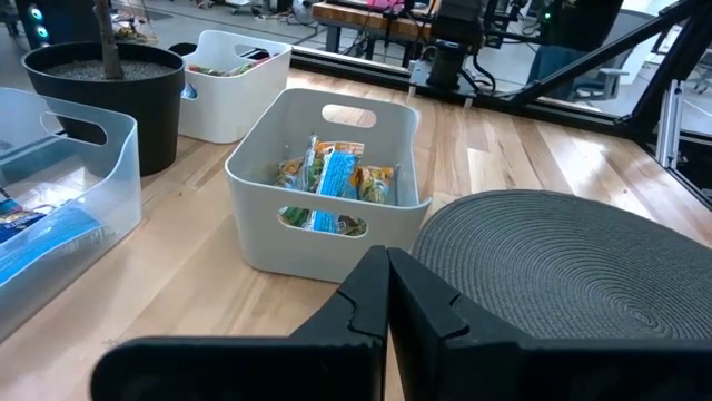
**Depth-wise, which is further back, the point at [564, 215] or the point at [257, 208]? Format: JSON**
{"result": "point at [564, 215]"}

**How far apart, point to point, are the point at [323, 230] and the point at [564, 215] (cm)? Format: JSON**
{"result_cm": 28.9}

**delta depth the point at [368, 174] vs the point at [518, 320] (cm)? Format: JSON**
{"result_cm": 11.1}

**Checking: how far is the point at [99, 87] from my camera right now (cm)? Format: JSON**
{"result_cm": 28.4}

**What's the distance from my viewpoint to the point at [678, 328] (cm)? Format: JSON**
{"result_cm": 28.7}

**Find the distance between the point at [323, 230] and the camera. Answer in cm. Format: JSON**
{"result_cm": 27.6}

